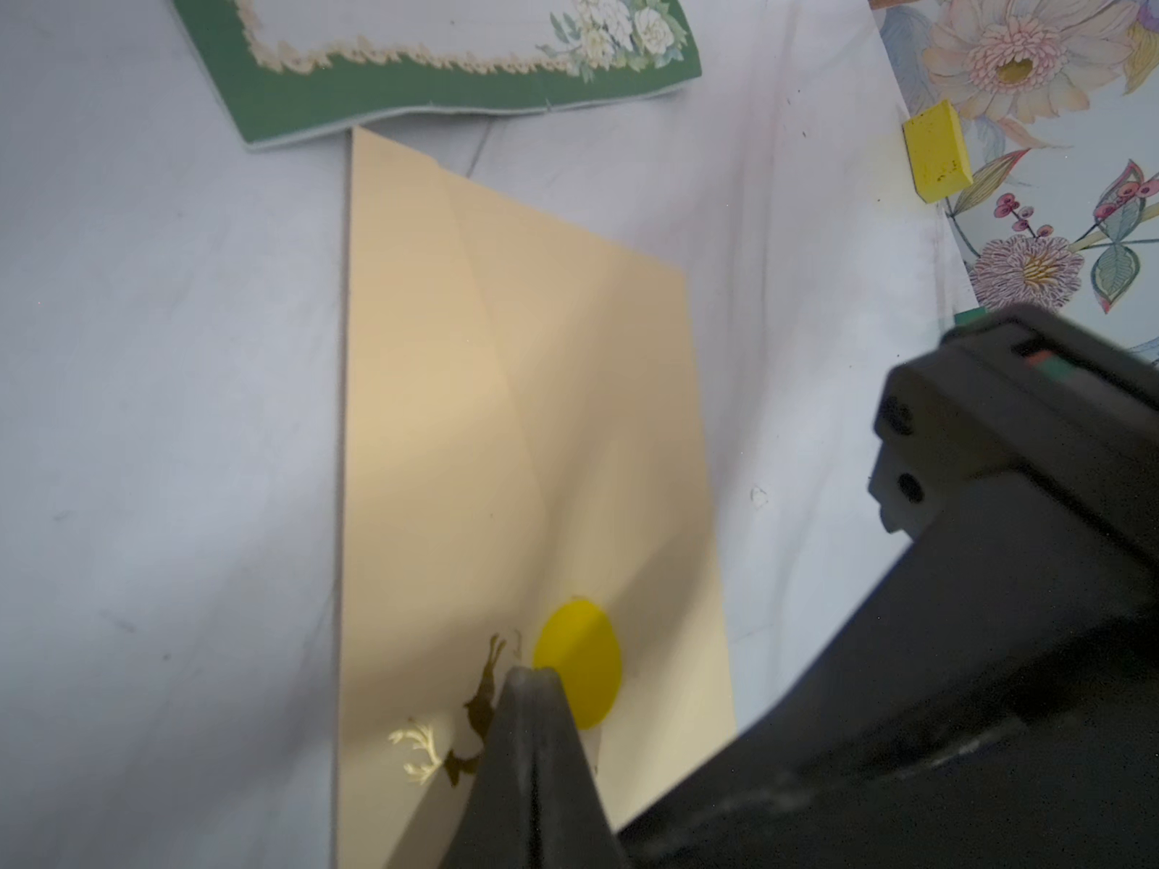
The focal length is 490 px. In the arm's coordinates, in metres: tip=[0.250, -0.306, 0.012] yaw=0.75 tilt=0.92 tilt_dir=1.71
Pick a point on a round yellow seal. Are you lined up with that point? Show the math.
Round yellow seal: at (577, 660)
Where the gripper would land if it went straight down: (536, 699)
Offset right in the picture: about 0.013 m
Offset up in the picture: about 0.005 m
Picture right, in the arm's axes = (cos(yaw), sin(yaw)) = (cos(0.75), sin(0.75)) = (0.732, 0.682)
Picture up, in the arm's axes = (-sin(yaw), cos(yaw)) = (-0.682, 0.732)
Move = offset right * picture right + offset up * picture up = 0.013 * (0.732, 0.682) + 0.005 * (-0.682, 0.732) = (0.006, 0.013) m
New position = tip + move = (0.250, -0.306) + (0.006, 0.013) = (0.256, -0.293) m
Distance to move = sqrt(0.006^2 + 0.013^2) = 0.014 m
Lined up (within 0.02 m)? 0.014 < 0.02, so yes
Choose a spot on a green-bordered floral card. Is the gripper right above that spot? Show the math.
Green-bordered floral card: at (450, 68)
Where the gripper would land if it went straight down: (536, 699)
Offset right in the picture: about -0.022 m
Offset up in the picture: about 0.129 m
Picture right, in the arm's axes = (cos(yaw), sin(yaw)) = (cos(0.75), sin(0.75)) = (0.732, 0.682)
Picture up, in the arm's axes = (-sin(yaw), cos(yaw)) = (-0.682, 0.732)
Move = offset right * picture right + offset up * picture up = -0.022 * (0.732, 0.682) + 0.129 * (-0.682, 0.732) = (-0.104, 0.079) m
New position = tip + move = (0.250, -0.306) + (-0.104, 0.079) = (0.146, -0.227) m
Distance to move = sqrt((-0.104)^2 + 0.079^2) = 0.131 m
Lined up (within 0.02 m)? 0.131 >= 0.02, so no
